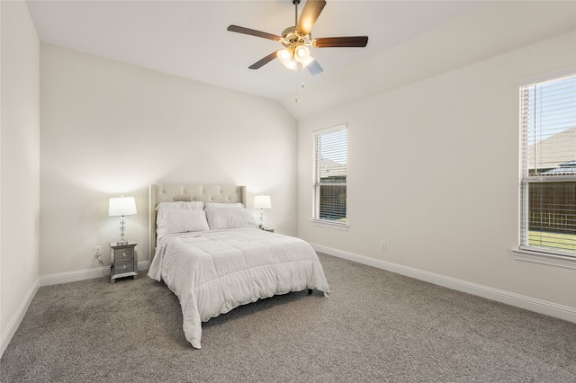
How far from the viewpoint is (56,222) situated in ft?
11.3

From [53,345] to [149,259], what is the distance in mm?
1973

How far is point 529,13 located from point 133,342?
440cm

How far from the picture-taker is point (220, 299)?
2.42 meters

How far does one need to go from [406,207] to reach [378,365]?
2.47m

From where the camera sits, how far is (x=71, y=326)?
7.75 feet

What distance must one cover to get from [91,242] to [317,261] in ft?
9.82

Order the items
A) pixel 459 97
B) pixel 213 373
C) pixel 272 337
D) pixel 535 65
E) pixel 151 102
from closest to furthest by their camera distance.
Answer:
pixel 213 373 < pixel 272 337 < pixel 535 65 < pixel 459 97 < pixel 151 102

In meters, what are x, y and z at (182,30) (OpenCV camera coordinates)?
(-1.19, -1.81, 3.10)

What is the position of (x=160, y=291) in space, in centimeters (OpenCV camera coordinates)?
(-147, 116, 319)

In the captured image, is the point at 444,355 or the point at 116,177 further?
the point at 116,177

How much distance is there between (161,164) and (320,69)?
2.79m

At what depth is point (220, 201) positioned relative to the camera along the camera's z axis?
15.5ft

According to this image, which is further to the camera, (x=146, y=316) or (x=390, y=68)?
(x=390, y=68)

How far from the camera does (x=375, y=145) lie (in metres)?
4.28

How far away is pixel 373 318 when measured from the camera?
2.54 m

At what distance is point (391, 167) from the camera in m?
4.08

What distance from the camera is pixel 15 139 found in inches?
93.5

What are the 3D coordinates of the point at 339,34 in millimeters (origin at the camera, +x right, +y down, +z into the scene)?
(585, -1776, 3117)

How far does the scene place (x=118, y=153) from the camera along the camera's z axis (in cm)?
388

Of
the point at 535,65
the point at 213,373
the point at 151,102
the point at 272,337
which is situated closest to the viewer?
the point at 213,373

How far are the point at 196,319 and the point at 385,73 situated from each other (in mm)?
3753
